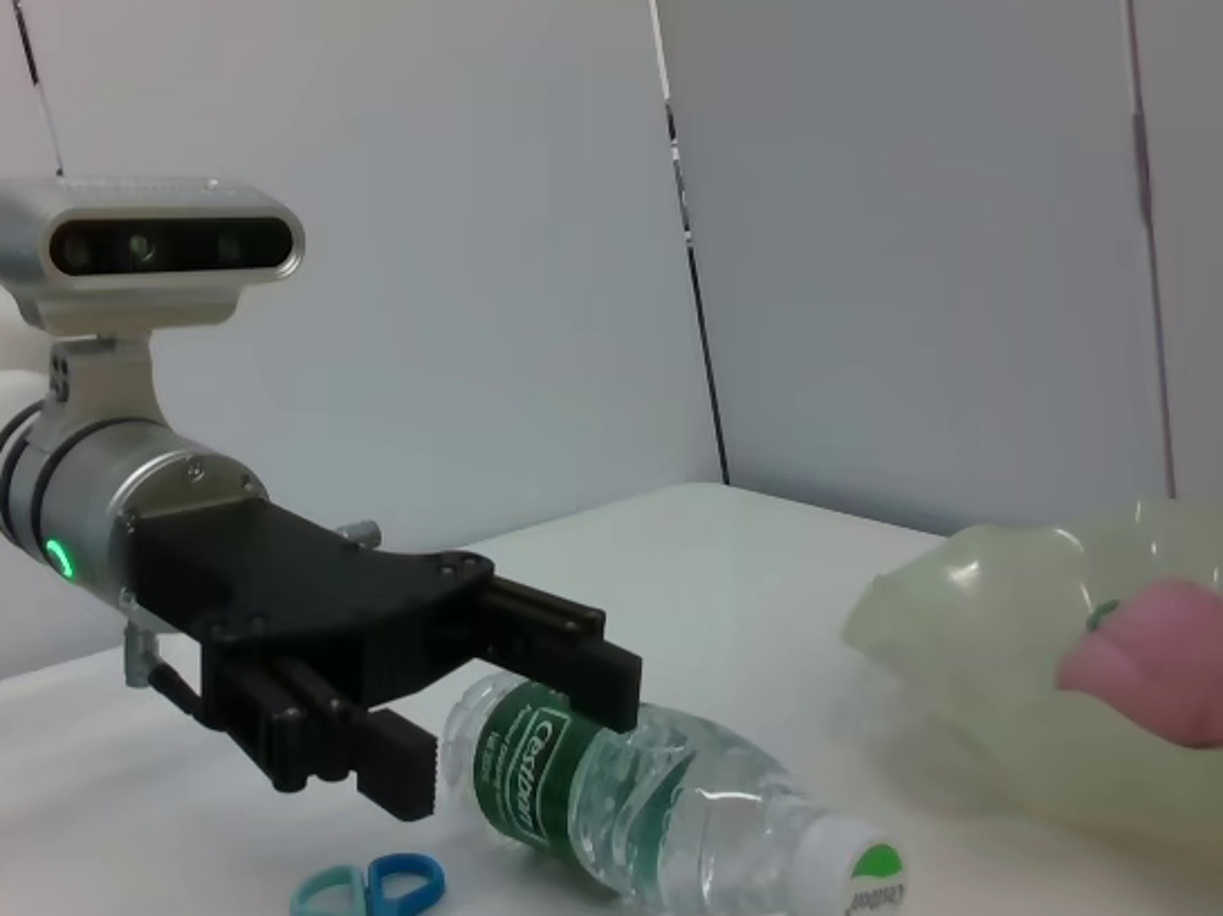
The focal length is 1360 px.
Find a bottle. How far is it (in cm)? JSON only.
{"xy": [665, 800], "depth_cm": 41.1}
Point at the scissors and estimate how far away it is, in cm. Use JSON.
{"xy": [373, 912], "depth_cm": 45.8}
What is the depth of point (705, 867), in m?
0.40
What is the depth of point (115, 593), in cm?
38.3
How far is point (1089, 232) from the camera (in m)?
0.64
